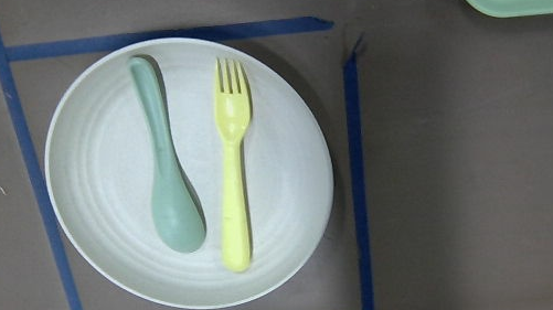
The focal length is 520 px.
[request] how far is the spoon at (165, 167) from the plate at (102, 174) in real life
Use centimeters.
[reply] ~5.1 centimeters
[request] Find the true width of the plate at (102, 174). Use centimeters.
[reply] ~20.4 centimeters
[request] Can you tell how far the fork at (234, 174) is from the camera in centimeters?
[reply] ~37.9 centimeters
